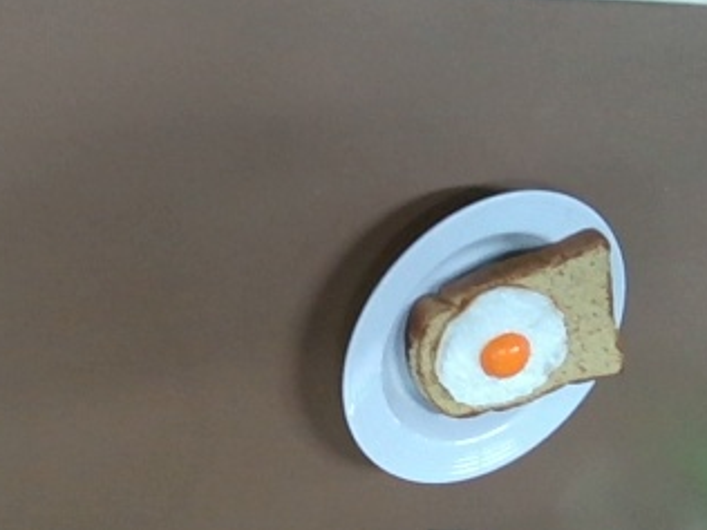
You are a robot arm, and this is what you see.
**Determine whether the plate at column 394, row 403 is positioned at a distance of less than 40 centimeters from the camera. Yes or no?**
no

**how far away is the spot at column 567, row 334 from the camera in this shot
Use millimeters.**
about 606 millimeters

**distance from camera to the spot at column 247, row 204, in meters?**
about 0.502 meters

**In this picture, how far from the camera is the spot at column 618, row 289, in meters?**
about 0.629 meters

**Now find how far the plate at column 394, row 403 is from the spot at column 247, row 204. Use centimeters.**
about 18.2 centimeters

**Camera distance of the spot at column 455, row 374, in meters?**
about 0.593 meters

